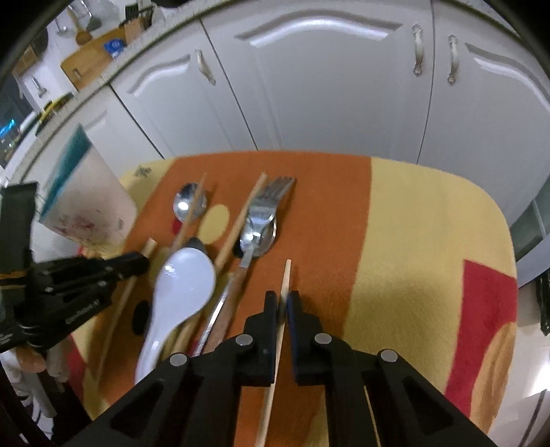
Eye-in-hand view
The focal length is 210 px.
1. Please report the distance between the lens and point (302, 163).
7.7 inches
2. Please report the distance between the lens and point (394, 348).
4.2 inches
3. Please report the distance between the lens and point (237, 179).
8.2 inches
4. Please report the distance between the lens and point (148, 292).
6.8 inches
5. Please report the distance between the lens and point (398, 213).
5.7 inches
